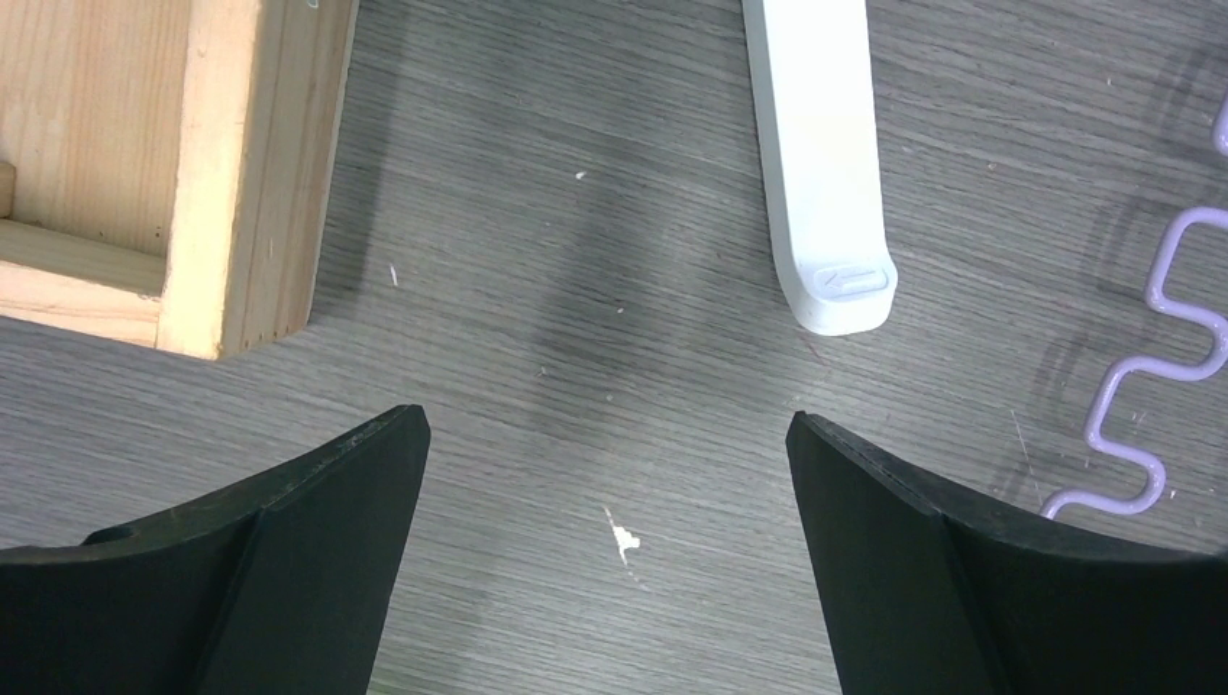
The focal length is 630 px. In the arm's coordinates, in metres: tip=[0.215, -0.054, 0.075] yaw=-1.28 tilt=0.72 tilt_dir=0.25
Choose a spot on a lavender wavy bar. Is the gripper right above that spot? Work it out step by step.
Lavender wavy bar: at (1204, 216)
Spot straight below the gripper: (599, 375)
Offset right in the picture ≈ 0.181 m
Offset up in the picture ≈ 0.052 m
Picture right, in the arm's axes = (cos(yaw), sin(yaw)) = (cos(-1.28), sin(-1.28)) = (0.287, -0.958)
Picture up, in the arm's axes = (-sin(yaw), cos(yaw)) = (0.958, 0.287)
Move = offset right × picture right + offset up × picture up = 0.181 × (0.287, -0.958) + 0.052 × (0.958, 0.287) = (0.102, -0.158) m
New position = tip + move = (0.215, -0.054) + (0.102, -0.158) = (0.317, -0.212) m
Length of the move = √(0.102² + (-0.158)²) = 0.188 m
Lined up (within 0.02 m)? 0.188 ≥ 0.02, so no
